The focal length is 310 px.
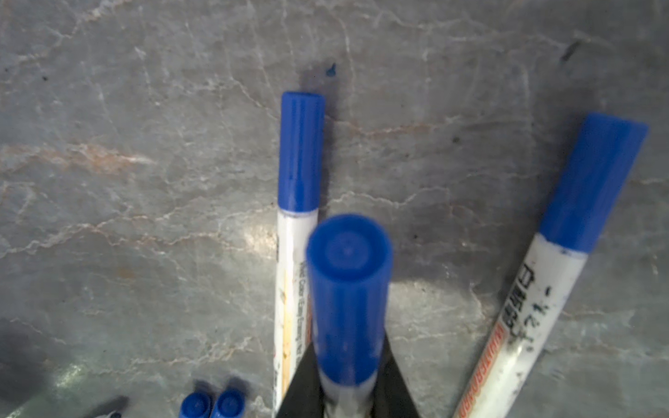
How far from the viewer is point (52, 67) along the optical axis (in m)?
0.117

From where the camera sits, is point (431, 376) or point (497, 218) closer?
point (497, 218)

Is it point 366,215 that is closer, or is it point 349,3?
point 349,3

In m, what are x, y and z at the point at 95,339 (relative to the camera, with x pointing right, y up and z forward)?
(-0.120, -0.061, 0.168)

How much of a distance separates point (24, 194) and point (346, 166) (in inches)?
5.82

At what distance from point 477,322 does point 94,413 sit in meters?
0.214

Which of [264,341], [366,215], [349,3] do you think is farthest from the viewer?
[264,341]

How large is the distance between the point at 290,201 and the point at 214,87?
46 mm

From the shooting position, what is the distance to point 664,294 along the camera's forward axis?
0.095 metres

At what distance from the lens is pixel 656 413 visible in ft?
0.361

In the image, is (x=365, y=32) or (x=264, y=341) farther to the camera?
(x=264, y=341)

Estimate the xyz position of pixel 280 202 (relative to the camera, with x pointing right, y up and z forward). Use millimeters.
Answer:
(-17, 2, 102)

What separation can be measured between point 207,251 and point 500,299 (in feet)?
0.367

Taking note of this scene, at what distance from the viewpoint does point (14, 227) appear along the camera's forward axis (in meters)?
0.153

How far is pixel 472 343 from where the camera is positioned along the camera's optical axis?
0.117m

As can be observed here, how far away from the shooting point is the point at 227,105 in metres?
0.106

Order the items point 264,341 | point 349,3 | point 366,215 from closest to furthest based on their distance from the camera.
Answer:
1. point 349,3
2. point 366,215
3. point 264,341

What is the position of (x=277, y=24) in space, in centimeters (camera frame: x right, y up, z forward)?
(-1.8, 5.3, 9.2)

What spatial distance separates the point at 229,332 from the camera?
0.144 metres

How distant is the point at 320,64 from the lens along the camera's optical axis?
0.094m

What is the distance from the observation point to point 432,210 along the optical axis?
10.2cm

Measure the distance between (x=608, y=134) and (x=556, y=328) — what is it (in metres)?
0.065
